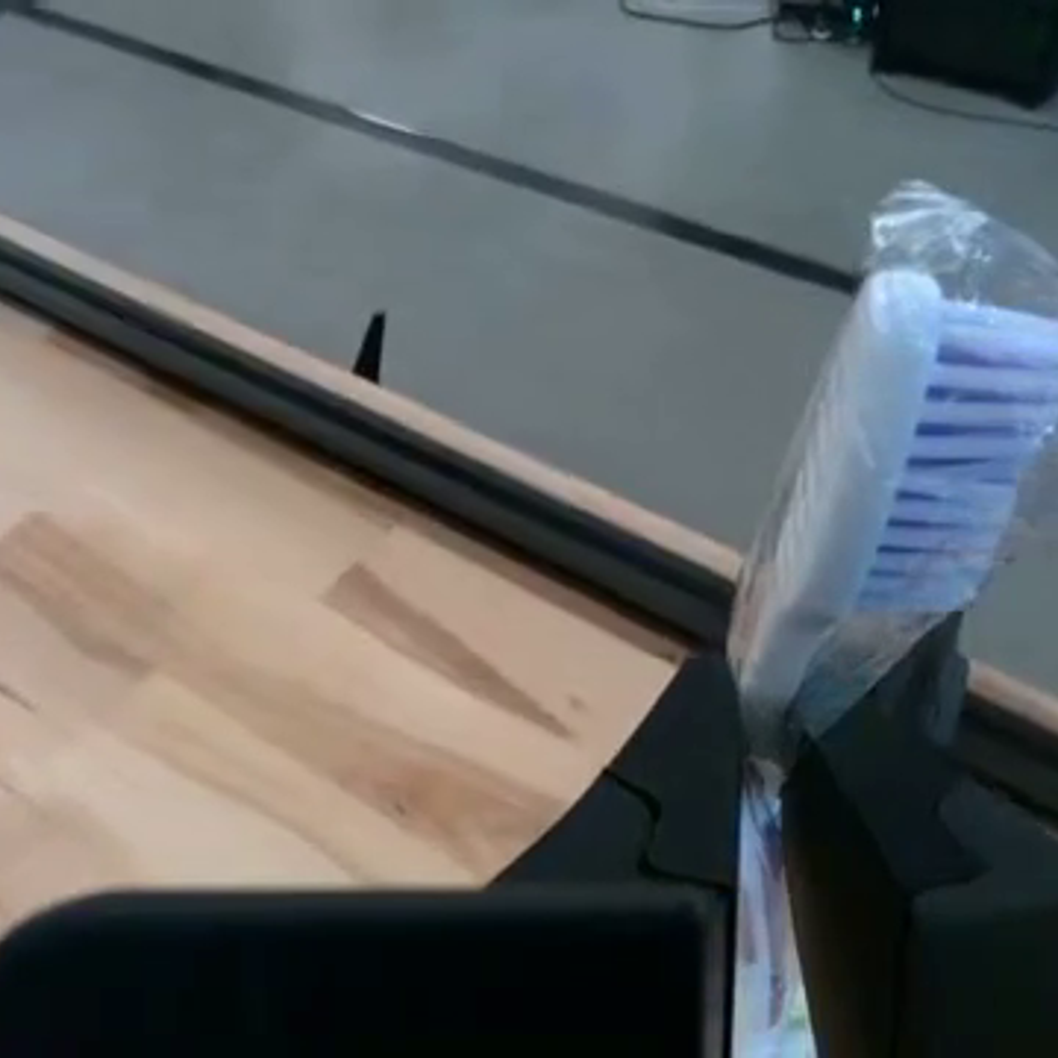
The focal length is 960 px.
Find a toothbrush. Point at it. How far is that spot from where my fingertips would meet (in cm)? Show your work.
Where the fingertips would meet: at (757, 696), depth ≈ 10.9 cm
Toothbrush: at (947, 383), depth ≈ 7.6 cm
Ahead = object depth − fingertip depth = 7.6 − 10.9 = -3.3 cm
Right of the fingertips ≈ 1.2 cm
Down from the fingertips ≈ -3.1 cm
Distance = √(ahead² + right² + down²) = √((-3.3)² + 1.2² + (-3.1)²) = 4.7 cm
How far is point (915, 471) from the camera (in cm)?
8.0
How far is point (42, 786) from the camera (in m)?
0.280
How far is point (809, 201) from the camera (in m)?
2.107
